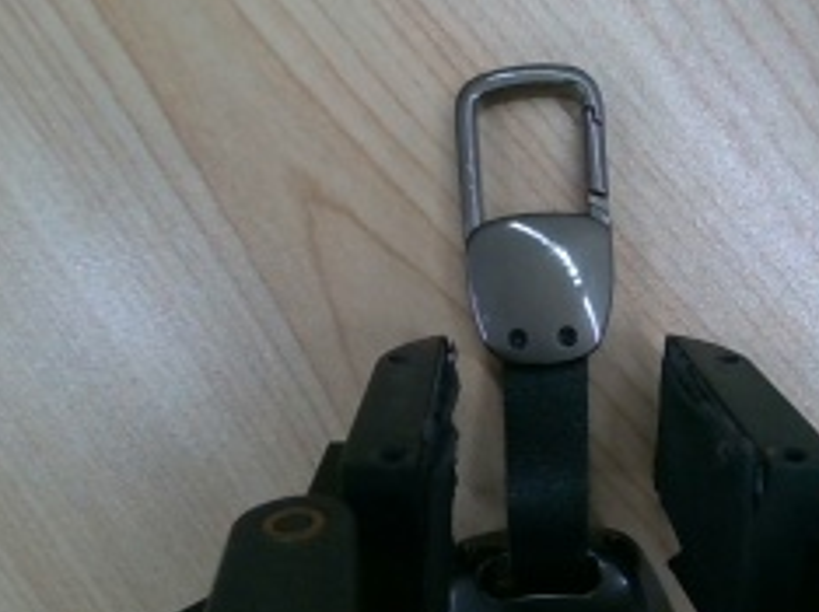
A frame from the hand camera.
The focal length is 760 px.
Q1. What is the longest measurement of the grey metal carabiner clip?
A1. 0.042 m

Q2. How much jaw opening does the grey metal carabiner clip require?
A2. 0.021 m

